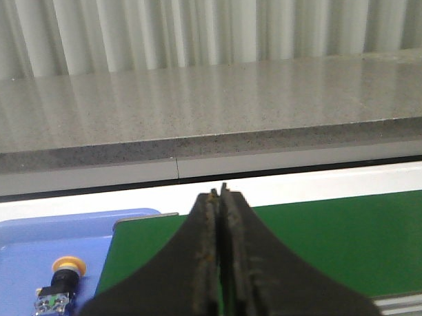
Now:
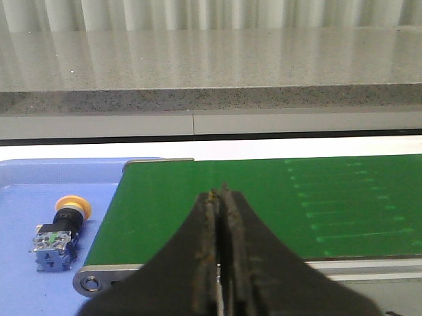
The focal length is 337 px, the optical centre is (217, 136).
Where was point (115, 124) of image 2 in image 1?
[103, 175]
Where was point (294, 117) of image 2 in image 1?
[270, 156]
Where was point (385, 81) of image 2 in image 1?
[349, 120]
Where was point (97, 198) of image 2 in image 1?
[90, 254]
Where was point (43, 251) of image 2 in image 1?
[45, 315]
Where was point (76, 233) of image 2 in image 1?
[74, 293]
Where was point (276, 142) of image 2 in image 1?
[255, 181]
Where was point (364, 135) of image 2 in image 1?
[335, 168]
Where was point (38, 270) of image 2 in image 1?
out of view
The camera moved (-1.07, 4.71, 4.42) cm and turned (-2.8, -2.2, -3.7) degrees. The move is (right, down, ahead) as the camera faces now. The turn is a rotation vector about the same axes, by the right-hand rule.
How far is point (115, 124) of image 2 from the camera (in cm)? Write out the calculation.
Same point in image 1: (103, 175)
Lens distortion: small
With the camera's turn undone = (103, 175) rotated by (2.8, 2.2, 3.7) degrees = (116, 151)
Shift in y = 151 - 124 = 27 px
Pixels from centre = 151 - 136 = 15 px
Depth = (focal length · move down - pixels from centre · move ahead) / shift = (337 · 4.71 - 15 · 4.42) / 27 = (1587.27 - 66.3) / 27 = 1520.97 / 27 = 56.3 cm
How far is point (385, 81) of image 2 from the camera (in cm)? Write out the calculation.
Same point in image 1: (349, 120)
Lens distortion: small
With the camera's turn undone = (349, 120) rotated by (2.8, 2.2, 3.7) degrees = (366, 112)
Shift in y = 112 - 81 = 31 px
Pixels from centre = 112 - 136 = -24 px
Depth = (focal length · move down - pixels from centre · move ahead) / shift = (337 · 4.71 - (-24) · 4.42) / 31 = (1587.27 - (-106.08)) / 31 = 1693.35 / 31 = 54.6 cm
